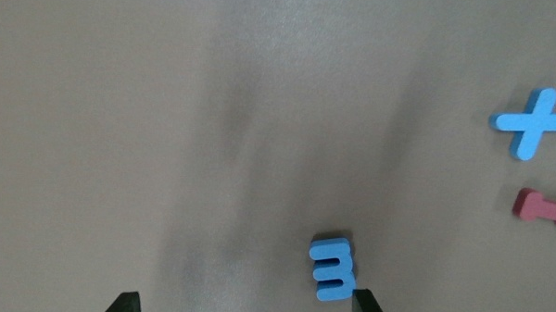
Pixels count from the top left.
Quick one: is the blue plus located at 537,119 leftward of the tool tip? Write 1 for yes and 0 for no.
0
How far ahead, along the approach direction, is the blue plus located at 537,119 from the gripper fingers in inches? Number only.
1.1
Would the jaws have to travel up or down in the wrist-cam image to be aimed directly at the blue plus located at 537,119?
up
